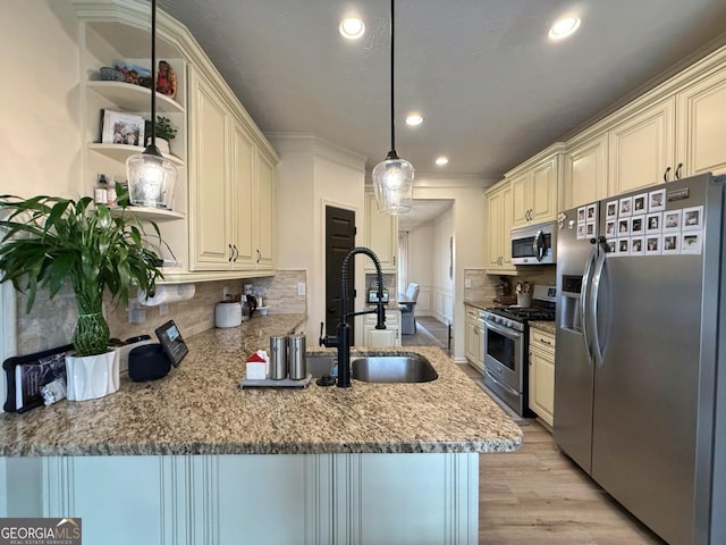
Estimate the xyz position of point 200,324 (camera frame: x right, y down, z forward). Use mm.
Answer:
(-1232, 391, 2422)

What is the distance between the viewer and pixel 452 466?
0.98 metres

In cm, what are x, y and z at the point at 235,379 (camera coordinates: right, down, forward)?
(-54, 46, 136)

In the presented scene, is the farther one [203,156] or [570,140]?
[570,140]

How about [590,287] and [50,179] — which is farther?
[590,287]

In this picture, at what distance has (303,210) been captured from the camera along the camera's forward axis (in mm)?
3309

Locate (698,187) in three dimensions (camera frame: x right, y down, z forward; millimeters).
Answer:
(1525, -385, 1456)

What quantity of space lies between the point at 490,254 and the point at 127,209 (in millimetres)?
4171

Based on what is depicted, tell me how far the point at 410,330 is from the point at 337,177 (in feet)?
13.1

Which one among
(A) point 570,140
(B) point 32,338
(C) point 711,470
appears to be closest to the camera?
(B) point 32,338

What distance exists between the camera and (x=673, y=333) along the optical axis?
1537 mm

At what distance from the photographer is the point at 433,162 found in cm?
410

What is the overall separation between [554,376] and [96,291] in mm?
2931

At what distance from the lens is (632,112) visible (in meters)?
2.21

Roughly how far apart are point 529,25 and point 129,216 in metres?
2.22

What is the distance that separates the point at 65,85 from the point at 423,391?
187cm

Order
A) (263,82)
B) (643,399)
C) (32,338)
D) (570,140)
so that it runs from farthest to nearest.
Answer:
(570,140)
(263,82)
(643,399)
(32,338)

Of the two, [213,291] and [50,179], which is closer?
[50,179]

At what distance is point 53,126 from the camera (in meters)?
1.24

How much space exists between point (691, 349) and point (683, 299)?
0.74 feet

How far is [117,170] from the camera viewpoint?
1529mm

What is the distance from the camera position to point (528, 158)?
156 inches

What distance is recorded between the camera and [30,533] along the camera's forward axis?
943mm
